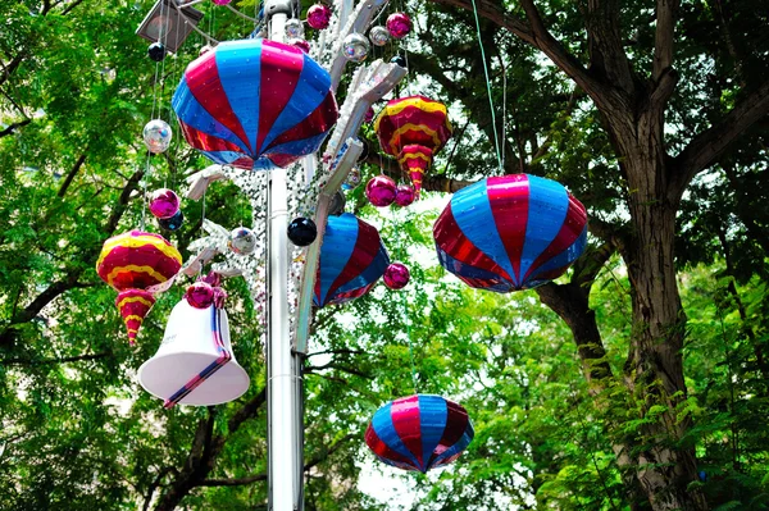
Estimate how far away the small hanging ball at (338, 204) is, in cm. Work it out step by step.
Opposite edges: (340, 190), (335, 215)
Physical size ≈ 12.0 cm
Apparent size = √((340 - 335)² + (215 - 190)²) = 25 px
Focal length ≈ 1000 px
Depth = focal length × physical size / apparent size = 1000 × 12.0 / 25 = 480.0 cm
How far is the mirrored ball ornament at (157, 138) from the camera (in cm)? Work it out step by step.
Opposite edges: (157, 118), (157, 154)
Physical size ≈ 17.0 cm
Apparent size = 154 - 118 = 36 px
Depth = focal length × physical size / apparent size = 1000 × 17.0 / 36 = 472.2 cm
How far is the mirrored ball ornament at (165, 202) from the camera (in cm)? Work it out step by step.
Opposite edges: (148, 204), (180, 204)
Physical size ≈ 16.0 cm
Apparent size = 180 - 148 = 32 px
Depth = focal length × physical size / apparent size = 1000 × 16.0 / 32 = 500.0 cm
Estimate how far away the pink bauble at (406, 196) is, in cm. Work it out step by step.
Opposite edges: (404, 184), (404, 206)
Physical size ≈ 11.1 cm
Apparent size = 206 - 184 = 22 px
Depth = focal length × physical size / apparent size = 1000 × 11.1 / 22 = 504.5 cm
